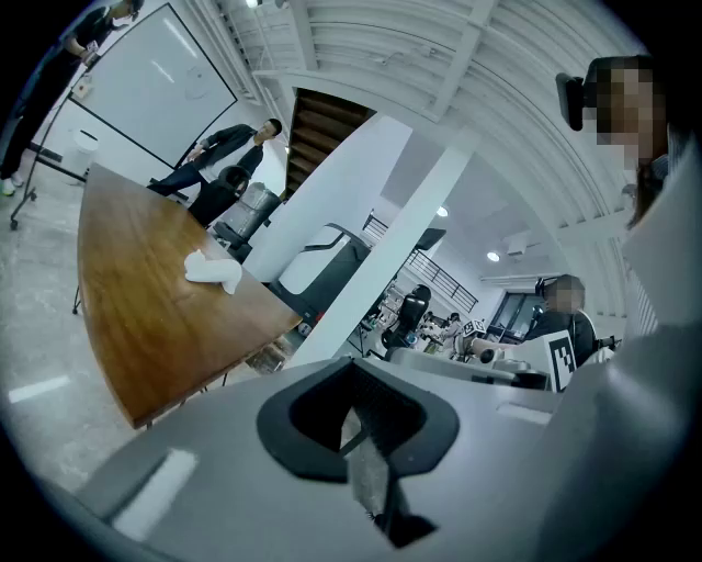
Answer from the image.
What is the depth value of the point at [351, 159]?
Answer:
roughly 1510 mm
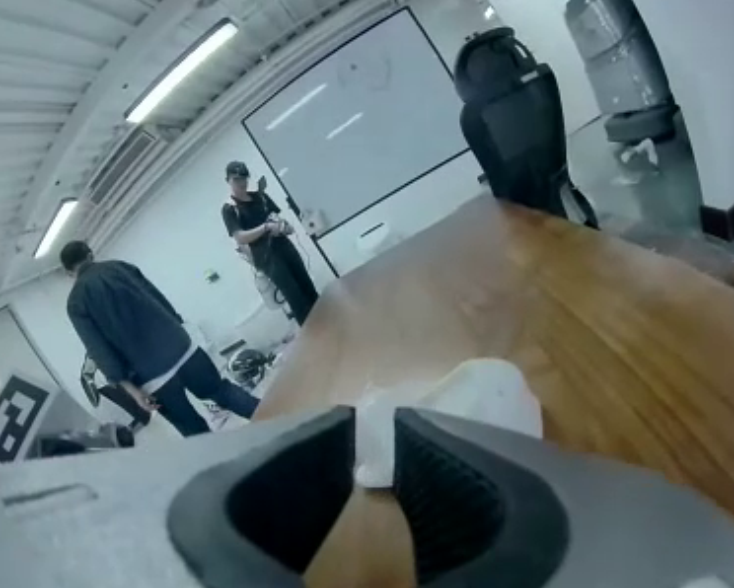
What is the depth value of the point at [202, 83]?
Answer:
roughly 2399 mm
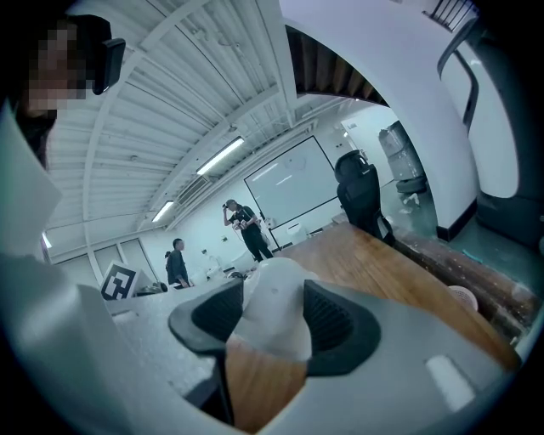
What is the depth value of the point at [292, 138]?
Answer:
roughly 2975 mm
